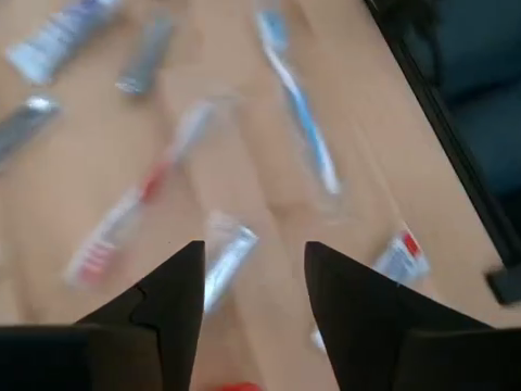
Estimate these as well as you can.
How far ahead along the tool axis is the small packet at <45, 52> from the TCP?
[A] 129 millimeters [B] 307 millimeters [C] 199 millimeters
[C] 199 millimeters
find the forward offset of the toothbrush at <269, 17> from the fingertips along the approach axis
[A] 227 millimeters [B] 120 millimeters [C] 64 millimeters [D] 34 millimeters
[A] 227 millimeters
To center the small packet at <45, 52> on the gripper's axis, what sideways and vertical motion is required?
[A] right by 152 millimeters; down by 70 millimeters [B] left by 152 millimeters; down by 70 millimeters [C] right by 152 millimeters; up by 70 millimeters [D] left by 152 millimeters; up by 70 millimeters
[D] left by 152 millimeters; up by 70 millimeters
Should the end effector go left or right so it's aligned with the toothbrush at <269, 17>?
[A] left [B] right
[B] right
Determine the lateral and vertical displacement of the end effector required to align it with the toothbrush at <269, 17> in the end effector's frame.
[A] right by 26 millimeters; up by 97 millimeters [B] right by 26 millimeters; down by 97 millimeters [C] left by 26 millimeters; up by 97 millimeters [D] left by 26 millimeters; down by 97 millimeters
[A] right by 26 millimeters; up by 97 millimeters
